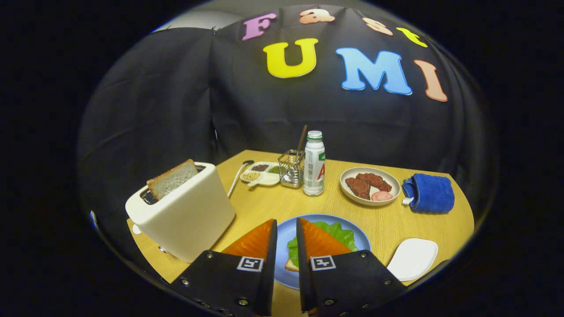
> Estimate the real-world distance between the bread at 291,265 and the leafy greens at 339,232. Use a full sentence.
A string stretched from the bread at 291,265 to the leafy greens at 339,232 would measure 0.120 m.
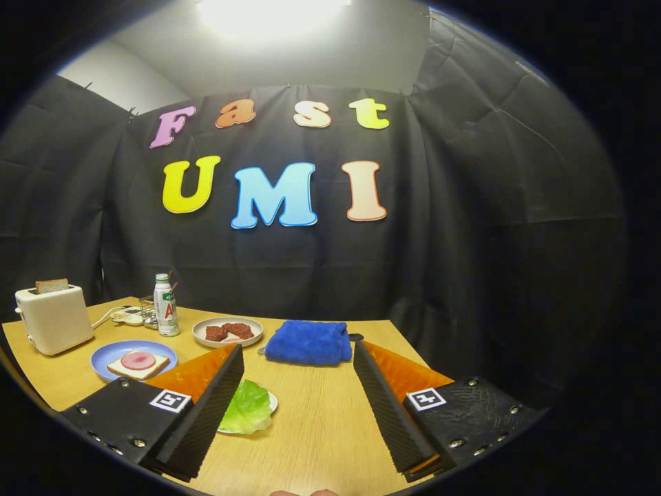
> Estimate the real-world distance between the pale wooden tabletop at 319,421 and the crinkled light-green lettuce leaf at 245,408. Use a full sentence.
A string stretched from the pale wooden tabletop at 319,421 to the crinkled light-green lettuce leaf at 245,408 would measure 0.106 m.
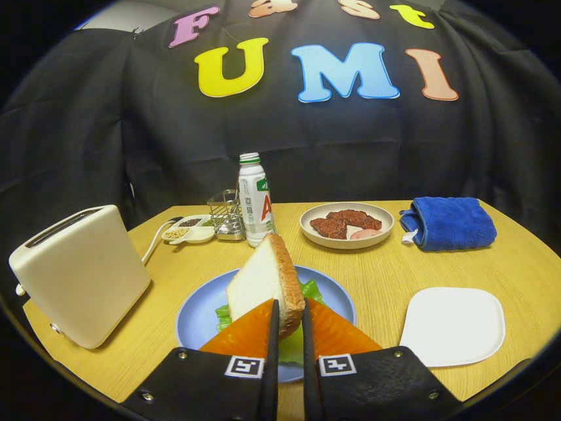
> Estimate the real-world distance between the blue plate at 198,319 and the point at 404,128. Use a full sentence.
A string stretched from the blue plate at 198,319 to the point at 404,128 would measure 0.795 m.
